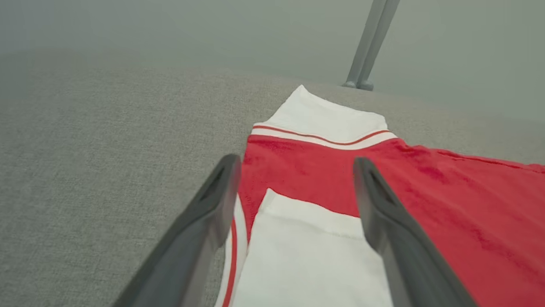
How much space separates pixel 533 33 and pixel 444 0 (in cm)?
28.5

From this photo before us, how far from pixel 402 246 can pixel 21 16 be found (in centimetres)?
83.1

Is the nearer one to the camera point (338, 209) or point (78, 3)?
point (338, 209)

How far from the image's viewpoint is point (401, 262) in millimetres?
66

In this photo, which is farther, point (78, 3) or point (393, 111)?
point (78, 3)

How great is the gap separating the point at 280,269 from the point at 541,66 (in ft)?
3.22

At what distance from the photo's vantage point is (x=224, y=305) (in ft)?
0.53

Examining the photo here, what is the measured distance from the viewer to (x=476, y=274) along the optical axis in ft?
0.63

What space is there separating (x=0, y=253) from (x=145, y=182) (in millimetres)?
90

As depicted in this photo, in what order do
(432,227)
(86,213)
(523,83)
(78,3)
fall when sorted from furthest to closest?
1. (523,83)
2. (78,3)
3. (432,227)
4. (86,213)

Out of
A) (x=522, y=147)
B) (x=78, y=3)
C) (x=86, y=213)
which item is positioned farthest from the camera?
(x=78, y=3)

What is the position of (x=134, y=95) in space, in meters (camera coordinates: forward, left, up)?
(0.301, 0.144, 0.061)

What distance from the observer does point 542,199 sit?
10.50 inches

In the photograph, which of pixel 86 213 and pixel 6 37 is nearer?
pixel 86 213

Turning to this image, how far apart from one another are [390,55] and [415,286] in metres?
0.74

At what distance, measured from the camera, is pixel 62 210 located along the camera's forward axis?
7.51 inches

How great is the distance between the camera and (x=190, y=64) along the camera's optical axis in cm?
38.2

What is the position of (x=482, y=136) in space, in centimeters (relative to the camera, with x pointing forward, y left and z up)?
(36.0, -28.3, 2.4)

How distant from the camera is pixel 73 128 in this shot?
0.25 metres

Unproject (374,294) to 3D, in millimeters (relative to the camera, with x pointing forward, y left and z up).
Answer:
(166, -62, -85)

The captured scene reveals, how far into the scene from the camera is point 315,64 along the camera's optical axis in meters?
0.69

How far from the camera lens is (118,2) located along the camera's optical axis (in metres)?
0.59

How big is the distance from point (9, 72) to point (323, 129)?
1.144 ft
